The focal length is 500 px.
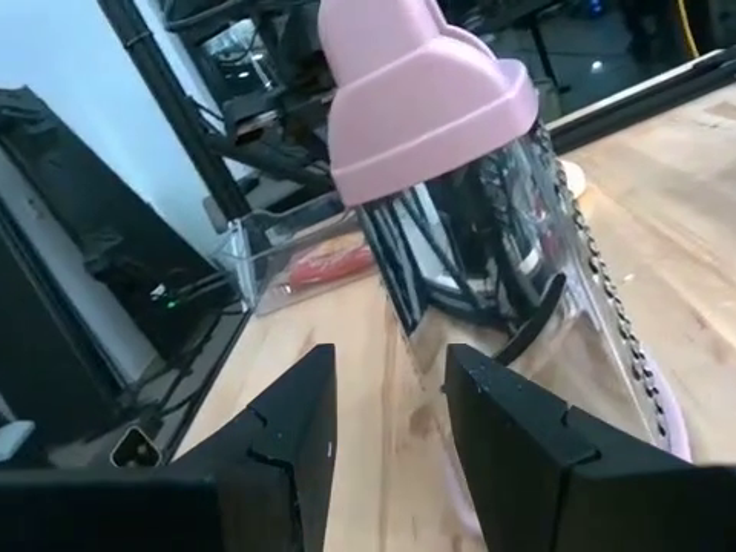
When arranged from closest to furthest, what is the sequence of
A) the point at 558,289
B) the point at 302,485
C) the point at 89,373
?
the point at 302,485
the point at 558,289
the point at 89,373

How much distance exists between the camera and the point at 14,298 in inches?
94.38

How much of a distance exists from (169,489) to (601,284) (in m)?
0.205

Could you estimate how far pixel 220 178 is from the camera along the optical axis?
2.547 feet

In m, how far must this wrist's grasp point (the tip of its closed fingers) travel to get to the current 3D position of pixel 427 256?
0.095

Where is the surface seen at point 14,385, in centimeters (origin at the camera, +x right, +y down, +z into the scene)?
(-177.7, 55.1, 242.5)

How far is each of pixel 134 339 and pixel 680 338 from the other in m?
2.995

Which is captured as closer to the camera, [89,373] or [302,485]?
[302,485]

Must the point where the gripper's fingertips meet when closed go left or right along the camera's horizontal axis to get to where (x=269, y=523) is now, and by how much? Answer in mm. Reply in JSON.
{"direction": "left", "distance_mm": 17}

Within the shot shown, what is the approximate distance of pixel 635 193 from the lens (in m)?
0.514

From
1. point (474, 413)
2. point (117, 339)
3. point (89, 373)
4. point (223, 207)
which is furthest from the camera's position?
point (117, 339)

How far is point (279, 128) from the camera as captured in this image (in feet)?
1.423

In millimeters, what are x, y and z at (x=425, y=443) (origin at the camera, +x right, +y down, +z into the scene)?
(37, 110, 327)

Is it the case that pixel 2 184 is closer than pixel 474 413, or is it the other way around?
pixel 474 413

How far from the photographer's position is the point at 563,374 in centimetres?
20.3

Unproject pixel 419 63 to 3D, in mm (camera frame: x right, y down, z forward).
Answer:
(17, -71, 167)

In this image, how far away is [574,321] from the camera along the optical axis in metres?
0.196

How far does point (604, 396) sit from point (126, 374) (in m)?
2.955

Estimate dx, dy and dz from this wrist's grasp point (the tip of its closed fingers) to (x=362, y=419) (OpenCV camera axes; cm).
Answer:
(-1.1, 8.9, 26.4)

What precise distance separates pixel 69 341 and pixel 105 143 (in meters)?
1.466

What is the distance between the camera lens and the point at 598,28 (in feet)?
11.005

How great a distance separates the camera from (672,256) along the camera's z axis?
15.60 inches

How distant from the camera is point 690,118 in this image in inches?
24.35

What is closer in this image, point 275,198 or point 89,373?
point 275,198

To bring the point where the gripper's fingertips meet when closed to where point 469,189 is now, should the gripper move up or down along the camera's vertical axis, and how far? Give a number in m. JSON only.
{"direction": "up", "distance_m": 0.050}

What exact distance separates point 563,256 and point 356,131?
3.58 inches

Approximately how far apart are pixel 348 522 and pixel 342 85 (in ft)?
0.811
